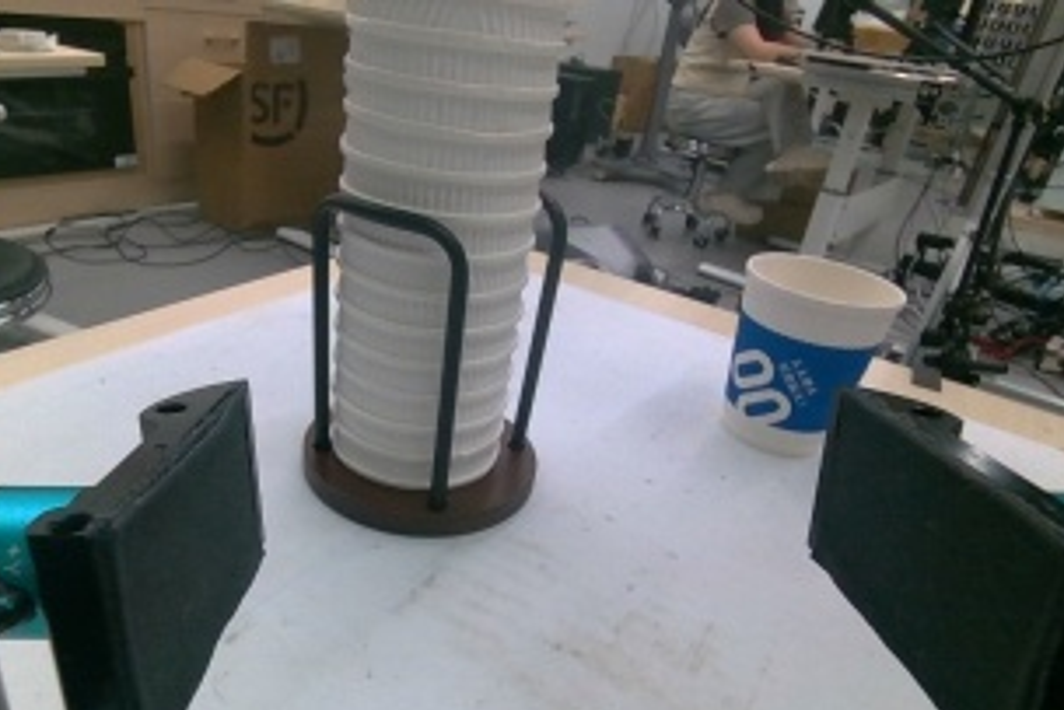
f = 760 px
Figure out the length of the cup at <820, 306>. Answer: 4.2 inches
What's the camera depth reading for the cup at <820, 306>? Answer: 14.1 inches
